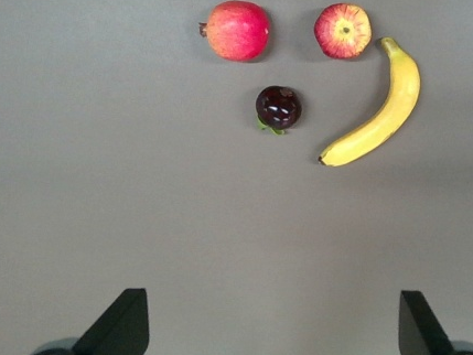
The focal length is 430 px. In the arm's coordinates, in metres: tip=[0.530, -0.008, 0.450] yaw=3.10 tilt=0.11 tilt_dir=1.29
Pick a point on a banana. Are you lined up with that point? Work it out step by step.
Banana: at (376, 130)
Where the gripper would land: (300, 133)
Gap right in the picture ~ 0.102 m
Gap up in the picture ~ 0.008 m
Picture right, in the arm's axes = (cos(yaw), sin(yaw)) = (cos(3.10), sin(3.10)) = (-0.999, 0.042)
Picture up, in the arm's axes = (-sin(yaw), cos(yaw)) = (-0.042, -0.999)
Move = gap right * picture right + gap up * picture up = 0.102 * (-0.999, 0.042) + 0.008 * (-0.042, -0.999) = (-0.102, -0.004) m
Target = tip + move = (0.530, -0.008) + (-0.102, -0.004) = (0.428, -0.012) m
Length of the move = sqrt((-0.102)**2 + (-0.004)**2) = 0.102 m
Lined up (within 0.02 m)? 0.102 >= 0.02, so no
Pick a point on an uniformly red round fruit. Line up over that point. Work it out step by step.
Uniformly red round fruit: at (236, 28)
Where the gripper would land: (300, 133)
Gap right in the picture ~ -0.073 m
Gap up in the picture ~ 0.142 m
Picture right, in the arm's axes = (cos(yaw), sin(yaw)) = (cos(3.10), sin(3.10)) = (-0.999, 0.042)
Picture up, in the arm's axes = (-sin(yaw), cos(yaw)) = (-0.042, -0.999)
Move = gap right * picture right + gap up * picture up = -0.073 * (-0.999, 0.042) + 0.142 * (-0.042, -0.999) = (0.067, -0.145) m
Target = tip + move = (0.530, -0.008) + (0.067, -0.145) = (0.597, -0.153) m
Length of the move = sqrt(0.067**2 + (-0.145)**2) = 0.160 m
Already lined up (within 0.02 m)? 0.160 >= 0.02, so no
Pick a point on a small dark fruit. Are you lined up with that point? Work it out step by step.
Small dark fruit: at (278, 105)
Where the gripper would land: (300, 133)
Gap right in the picture ~ -0.027 m
Gap up in the picture ~ 0.046 m
Picture right, in the arm's axes = (cos(yaw), sin(yaw)) = (cos(3.10), sin(3.10)) = (-0.999, 0.042)
Picture up, in the arm's axes = (-sin(yaw), cos(yaw)) = (-0.042, -0.999)
Move = gap right * picture right + gap up * picture up = -0.027 * (-0.999, 0.042) + 0.046 * (-0.042, -0.999) = (0.025, -0.047) m
Target = tip + move = (0.530, -0.008) + (0.025, -0.047) = (0.555, -0.055) m
Length of the move = sqrt(0.025**2 + (-0.047)**2) = 0.053 m
Lined up (within 0.02 m)? 0.053 >= 0.02, so no
